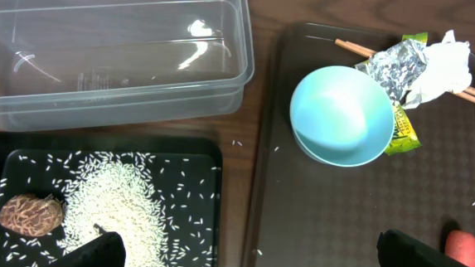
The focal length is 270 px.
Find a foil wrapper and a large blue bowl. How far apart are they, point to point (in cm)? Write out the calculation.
Foil wrapper: at (396, 65), depth ≈ 32.5 cm
Large blue bowl: at (341, 106), depth ≈ 34.7 cm
Gap across the image ≈ 7.6 cm
Depth gap = 34.7 - 32.5 = 2.2 cm
Straight-line distance = √(gap across the image² + depth gap²) = √(7.6² + 2.2²) = 7.9 cm
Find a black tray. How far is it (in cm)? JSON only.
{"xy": [325, 206], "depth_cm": 32.1}
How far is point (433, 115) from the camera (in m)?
0.359
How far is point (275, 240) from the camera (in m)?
0.309
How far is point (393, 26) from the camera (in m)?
0.393
